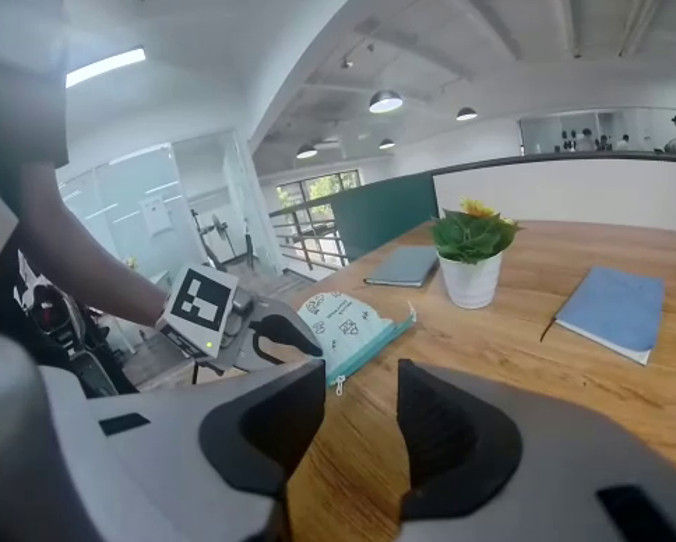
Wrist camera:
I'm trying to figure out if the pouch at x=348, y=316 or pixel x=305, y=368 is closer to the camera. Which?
pixel x=305, y=368
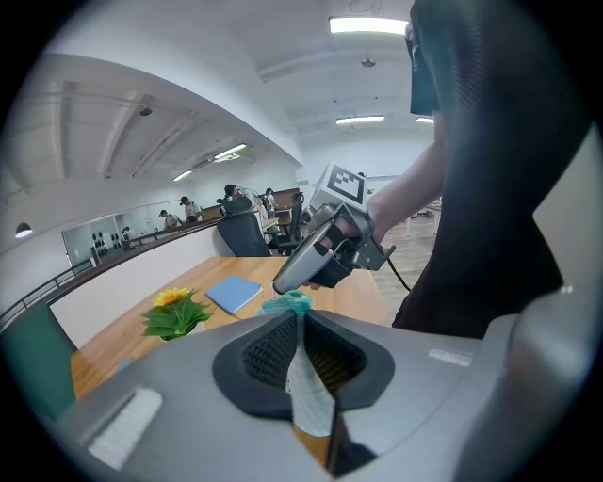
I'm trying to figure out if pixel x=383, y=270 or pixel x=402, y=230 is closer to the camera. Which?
pixel x=383, y=270
